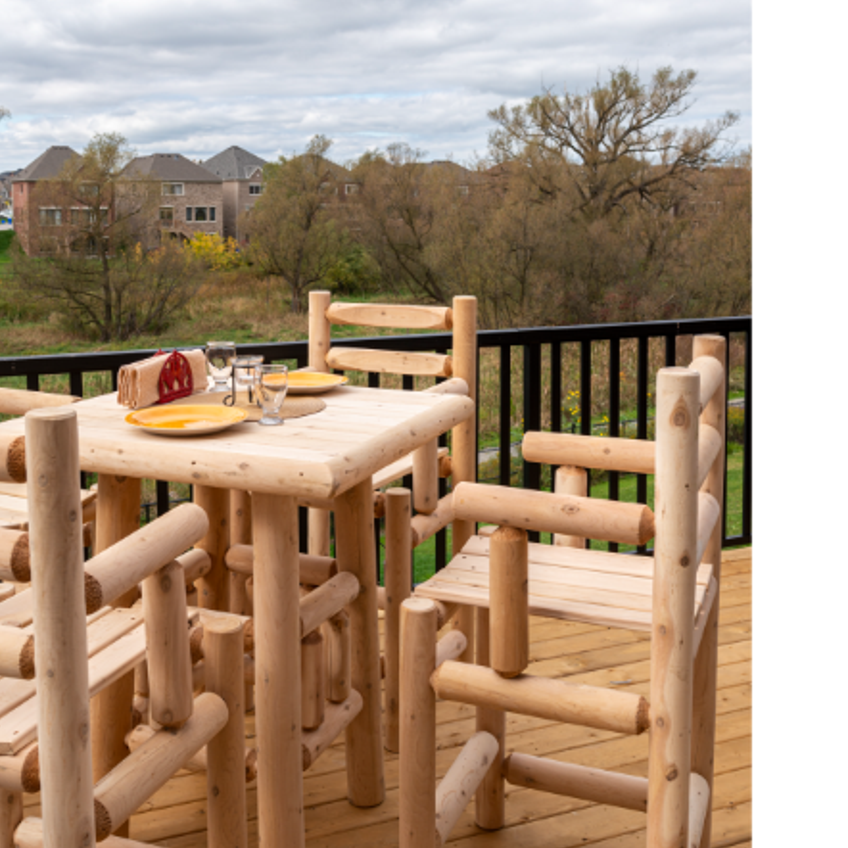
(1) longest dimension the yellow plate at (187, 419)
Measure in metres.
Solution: 0.247 metres.
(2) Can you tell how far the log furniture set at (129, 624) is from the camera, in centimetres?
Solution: 306.5 centimetres.
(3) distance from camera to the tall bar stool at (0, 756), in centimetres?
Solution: 266.6 centimetres.
